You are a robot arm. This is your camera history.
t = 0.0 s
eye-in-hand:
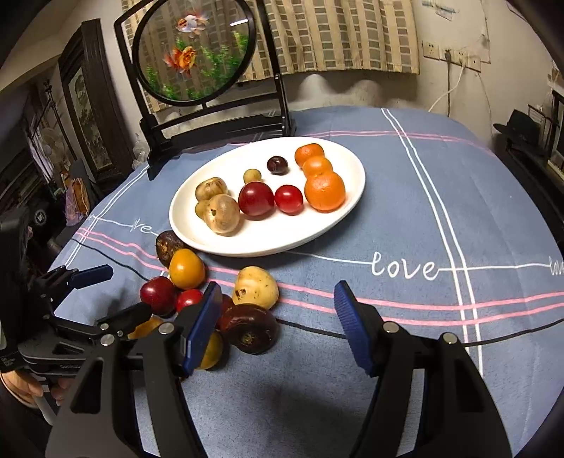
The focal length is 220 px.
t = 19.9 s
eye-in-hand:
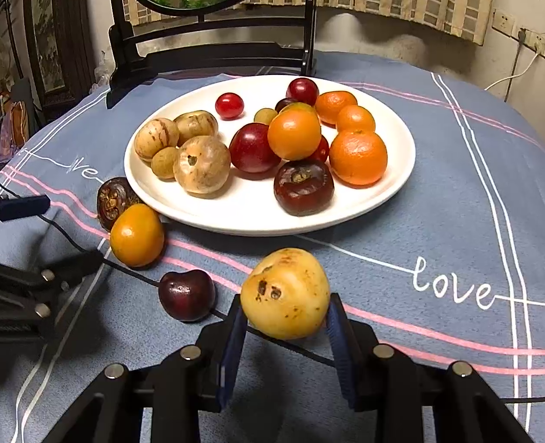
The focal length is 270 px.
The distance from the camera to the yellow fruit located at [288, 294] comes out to 9.7 cm.
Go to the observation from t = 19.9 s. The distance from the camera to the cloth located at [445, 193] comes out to 19.2 cm.
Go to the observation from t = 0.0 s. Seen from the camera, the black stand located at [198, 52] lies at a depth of 30.5 cm.
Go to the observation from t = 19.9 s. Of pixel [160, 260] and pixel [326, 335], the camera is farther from pixel [160, 260].
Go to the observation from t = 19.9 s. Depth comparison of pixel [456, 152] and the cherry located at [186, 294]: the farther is pixel [456, 152].
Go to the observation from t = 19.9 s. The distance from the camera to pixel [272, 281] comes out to 10.0 cm.
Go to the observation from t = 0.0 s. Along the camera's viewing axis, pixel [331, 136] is 37.3 cm out.
